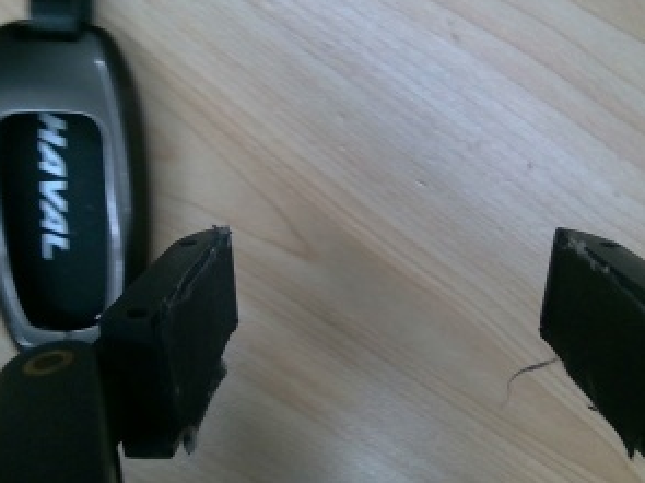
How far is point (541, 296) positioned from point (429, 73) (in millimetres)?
79

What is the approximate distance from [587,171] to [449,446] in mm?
99

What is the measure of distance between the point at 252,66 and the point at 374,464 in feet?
0.41

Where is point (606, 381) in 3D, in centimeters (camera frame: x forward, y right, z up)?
(7.5, 4.7, -2.3)

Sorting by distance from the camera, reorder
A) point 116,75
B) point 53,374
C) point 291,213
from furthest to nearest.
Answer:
point 291,213 > point 116,75 > point 53,374

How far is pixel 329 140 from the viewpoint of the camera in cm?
13.9

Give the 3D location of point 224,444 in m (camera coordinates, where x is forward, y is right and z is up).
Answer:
(0.144, -0.029, -0.061)

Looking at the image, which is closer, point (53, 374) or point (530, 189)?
point (53, 374)

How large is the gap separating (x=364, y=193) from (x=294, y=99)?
34mm

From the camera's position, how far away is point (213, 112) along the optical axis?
135 millimetres

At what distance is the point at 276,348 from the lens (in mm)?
143

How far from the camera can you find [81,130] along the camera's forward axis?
4.79 inches

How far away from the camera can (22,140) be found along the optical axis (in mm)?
123

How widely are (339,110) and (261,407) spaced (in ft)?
0.30

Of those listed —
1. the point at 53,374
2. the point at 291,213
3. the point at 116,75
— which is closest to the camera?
the point at 53,374

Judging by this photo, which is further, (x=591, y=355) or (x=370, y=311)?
(x=370, y=311)

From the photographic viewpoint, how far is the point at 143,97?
0.13 meters

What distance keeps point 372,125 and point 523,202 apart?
0.175ft

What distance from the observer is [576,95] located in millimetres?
145

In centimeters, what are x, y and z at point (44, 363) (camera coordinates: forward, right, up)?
(6.5, -3.7, -1.6)

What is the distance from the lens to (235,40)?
135 millimetres

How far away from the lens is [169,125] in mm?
135
